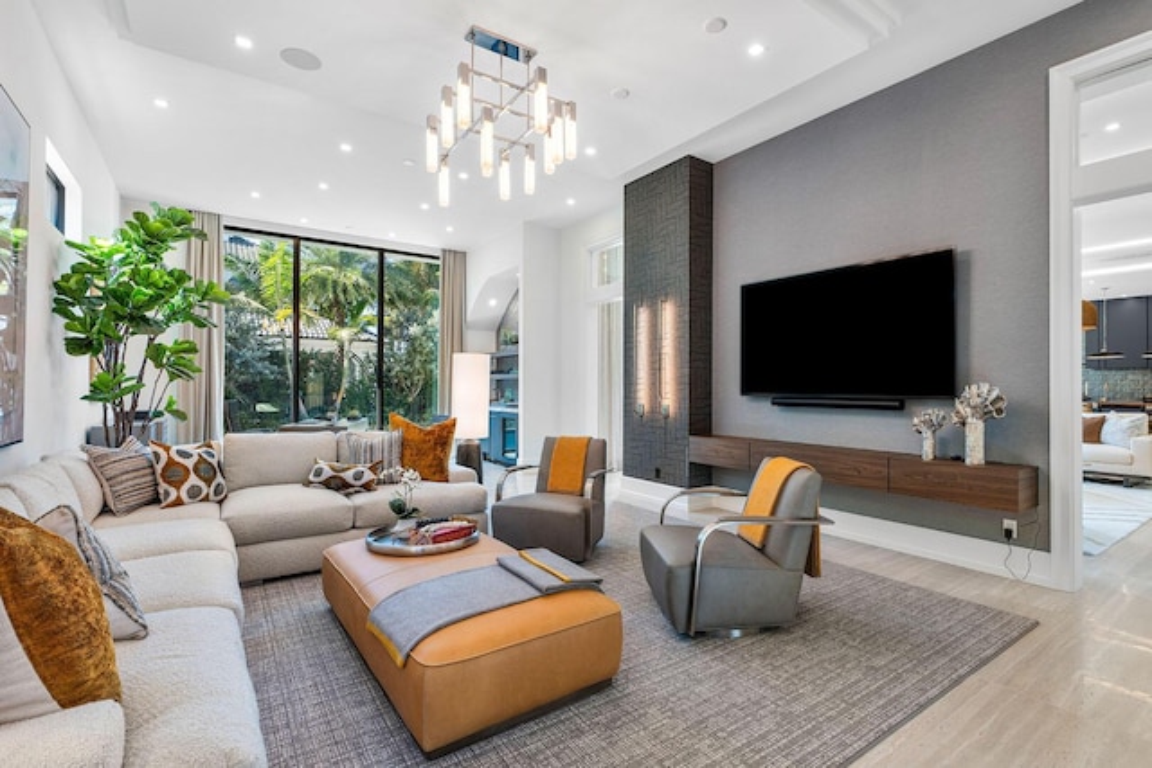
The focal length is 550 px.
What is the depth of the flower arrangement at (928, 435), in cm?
361.4
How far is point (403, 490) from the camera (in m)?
2.872
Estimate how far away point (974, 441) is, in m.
3.365
